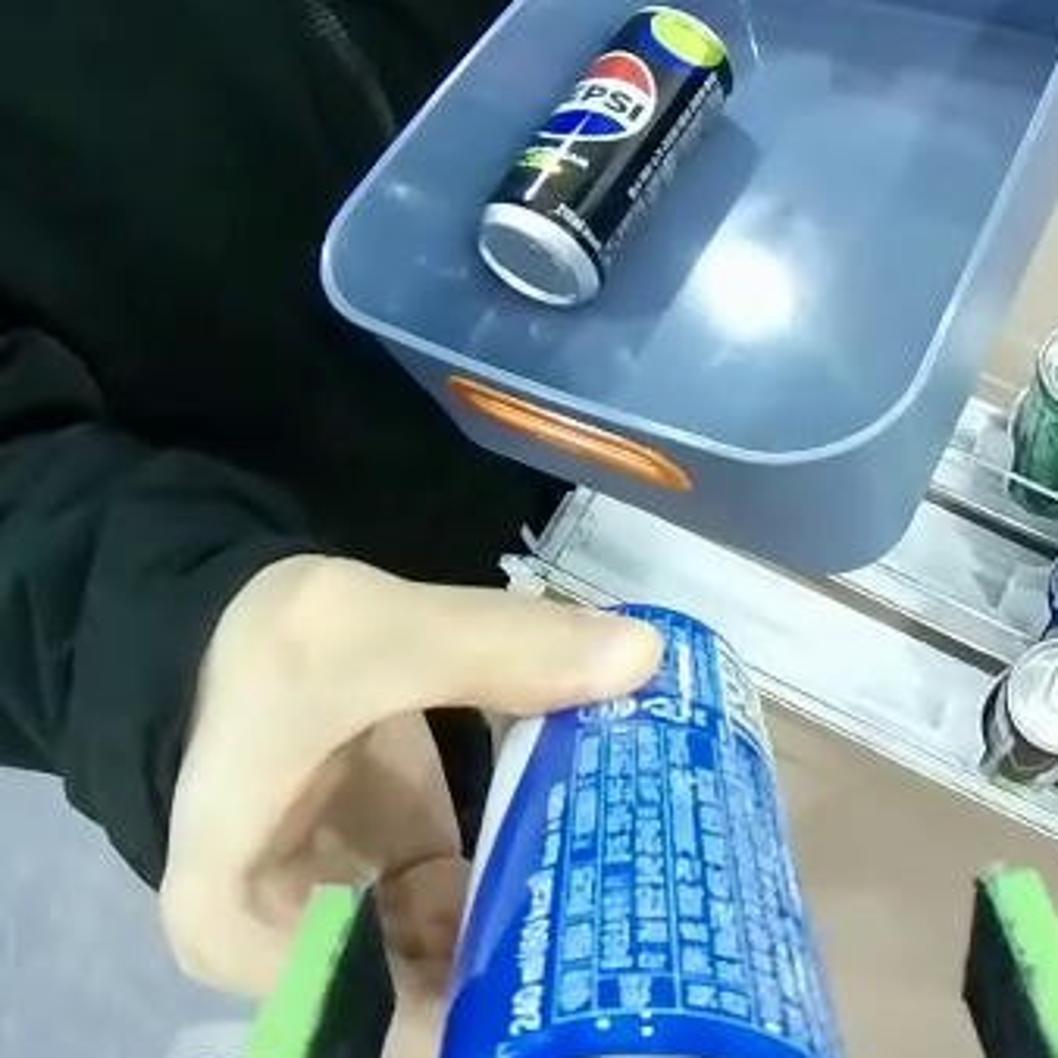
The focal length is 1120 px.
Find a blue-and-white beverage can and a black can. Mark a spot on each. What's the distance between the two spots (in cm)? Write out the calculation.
Blue-and-white beverage can: at (630, 962), depth ≈ 11.6 cm
Black can: at (605, 154), depth ≈ 38.0 cm
Offset in the image plane ≈ 18.5 cm
Depth offset = 38.0 - 11.6 = 26.4 cm
Straight-line distance = √(offset in the image plane² + depth offset²) = √(18.5² + 26.4²) = 32.2 cm
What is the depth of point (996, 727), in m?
0.504
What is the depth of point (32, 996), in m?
1.462
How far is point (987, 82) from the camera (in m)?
0.417
